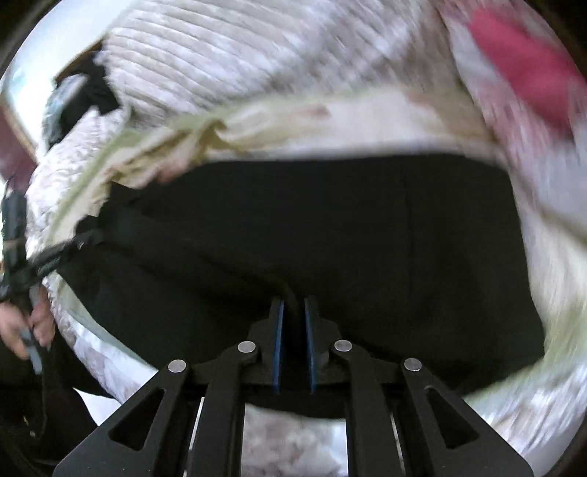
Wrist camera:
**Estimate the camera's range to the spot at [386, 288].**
12.3 cm

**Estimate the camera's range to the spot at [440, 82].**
29.8 cm

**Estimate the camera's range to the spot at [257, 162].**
22.1 cm

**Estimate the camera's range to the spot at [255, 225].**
17.9 cm

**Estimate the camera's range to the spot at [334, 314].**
12.3 cm

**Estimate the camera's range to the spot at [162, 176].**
30.6 cm

